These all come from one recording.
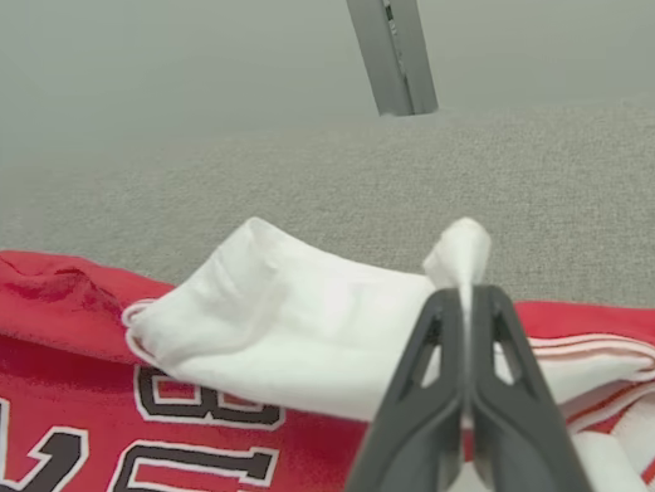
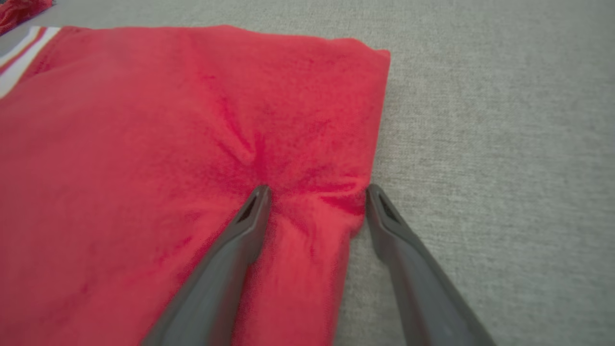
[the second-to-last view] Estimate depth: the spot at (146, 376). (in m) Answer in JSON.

{"estimate_m": 0.258}

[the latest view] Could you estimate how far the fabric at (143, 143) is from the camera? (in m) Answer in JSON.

{"estimate_m": 0.096}

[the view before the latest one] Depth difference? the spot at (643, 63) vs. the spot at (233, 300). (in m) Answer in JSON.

{"estimate_m": 0.443}

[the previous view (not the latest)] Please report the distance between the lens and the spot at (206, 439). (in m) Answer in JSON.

{"estimate_m": 0.228}

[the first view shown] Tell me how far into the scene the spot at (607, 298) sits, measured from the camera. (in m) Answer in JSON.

{"estimate_m": 0.223}

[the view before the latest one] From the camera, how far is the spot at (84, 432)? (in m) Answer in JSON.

{"estimate_m": 0.250}

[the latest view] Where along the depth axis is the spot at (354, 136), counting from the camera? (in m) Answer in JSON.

{"estimate_m": 0.099}

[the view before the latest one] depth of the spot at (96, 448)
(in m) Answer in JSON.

{"estimate_m": 0.242}

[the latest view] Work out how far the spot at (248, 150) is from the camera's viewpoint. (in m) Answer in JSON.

{"estimate_m": 0.103}

